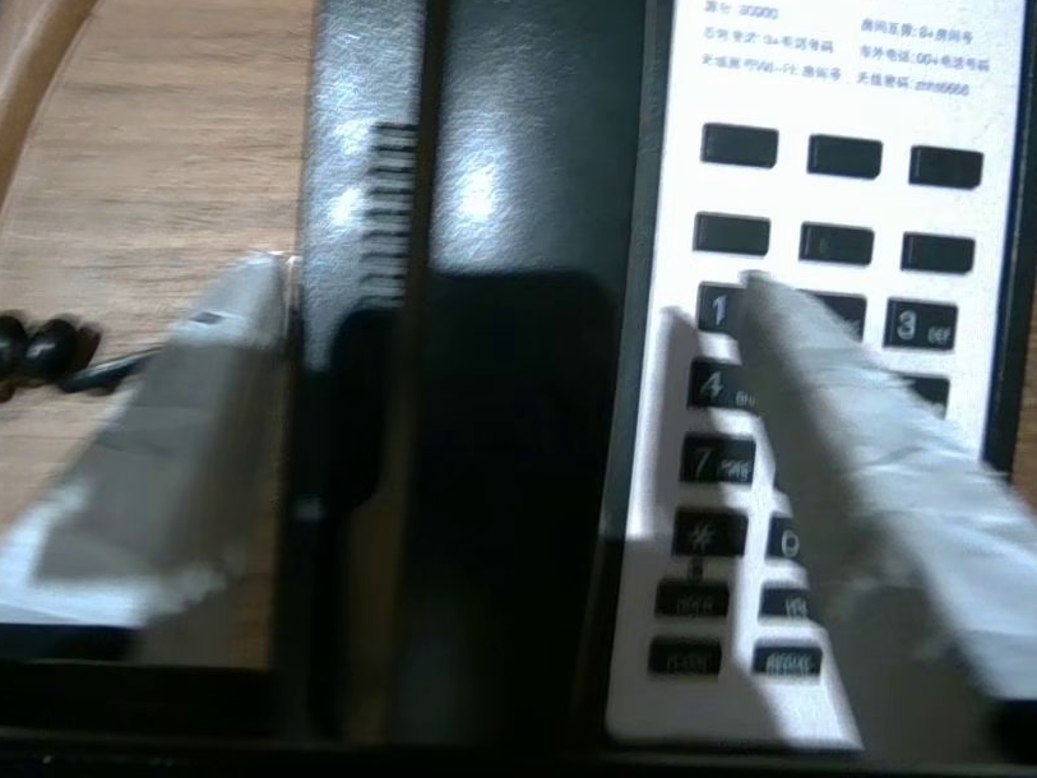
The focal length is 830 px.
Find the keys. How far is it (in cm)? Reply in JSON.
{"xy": [841, 244], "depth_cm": 18.0}
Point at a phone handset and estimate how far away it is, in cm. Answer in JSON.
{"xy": [496, 244], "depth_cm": 16.2}
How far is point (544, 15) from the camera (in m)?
0.166
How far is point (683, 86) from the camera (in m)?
0.176
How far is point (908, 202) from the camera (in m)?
0.181
